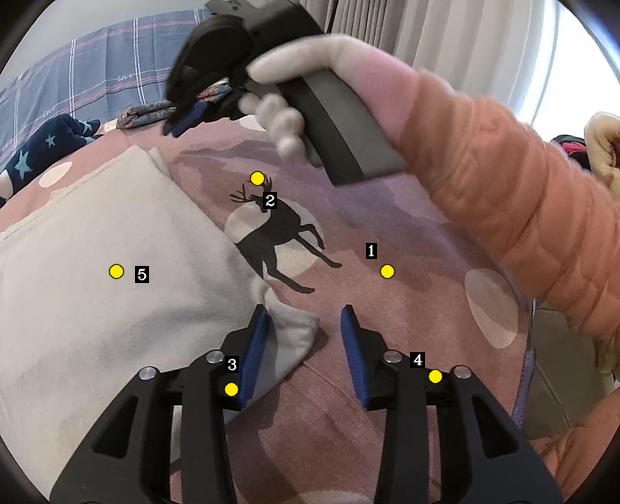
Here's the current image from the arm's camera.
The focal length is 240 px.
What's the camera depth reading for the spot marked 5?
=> 0.104m
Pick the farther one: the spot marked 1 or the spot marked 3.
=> the spot marked 1
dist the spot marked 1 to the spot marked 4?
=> 0.082m
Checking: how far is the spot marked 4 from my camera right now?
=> 0.068m
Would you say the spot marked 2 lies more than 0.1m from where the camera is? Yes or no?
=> yes
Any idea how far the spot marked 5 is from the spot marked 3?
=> 0.101m
